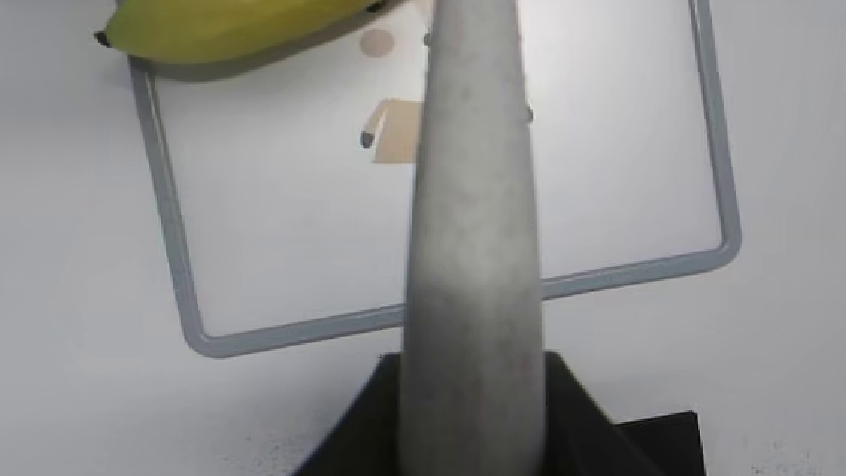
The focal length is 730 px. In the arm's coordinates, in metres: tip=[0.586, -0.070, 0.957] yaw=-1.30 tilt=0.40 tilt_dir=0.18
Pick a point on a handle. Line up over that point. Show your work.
Handle: at (470, 229)
Where the gripper would land: (473, 412)
Gap right in the image: about -0.001 m
Gap up in the image: about 0.029 m
Image right, in the arm's axes = (cos(yaw), sin(yaw)) = (cos(-1.30), sin(-1.30)) = (0.267, -0.964)
Image up, in the arm's axes = (-sin(yaw), cos(yaw)) = (0.964, 0.267)
Move = gap right * image right + gap up * image up = -0.001 * (0.267, -0.964) + 0.029 * (0.964, 0.267) = (0.028, 0.009) m
Target = tip + move = (0.586, -0.070) + (0.028, 0.009) = (0.614, -0.061) m
Length of the move = sqrt(0.028^2 + 0.009^2) = 0.029 m
Lined up before the move (within 0.02 m)? 0.029 >= 0.02, so no
